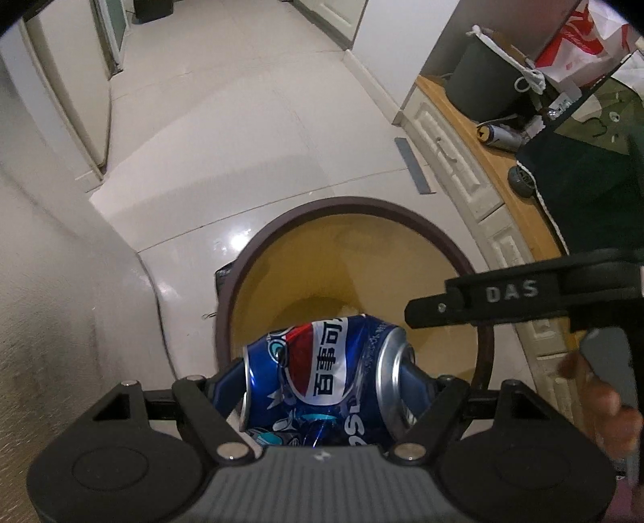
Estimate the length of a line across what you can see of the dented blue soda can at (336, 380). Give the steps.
Physical span: about 6.3 cm
Endpoints: (246, 378), (397, 382)
Apparent span = sqrt((397 - 246)^2 + (382 - 378)^2) = 151 px
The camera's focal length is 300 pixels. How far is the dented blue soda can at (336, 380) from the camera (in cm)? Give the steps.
Distance = focal length * physical span / apparent span = 300 * 6.3 / 151 = 12.5 cm
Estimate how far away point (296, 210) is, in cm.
25.0
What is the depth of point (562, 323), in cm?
65.3
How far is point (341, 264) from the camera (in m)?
0.371
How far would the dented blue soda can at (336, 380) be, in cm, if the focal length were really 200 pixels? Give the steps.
Distance = focal length * physical span / apparent span = 200 * 6.3 / 151 = 8.3 cm
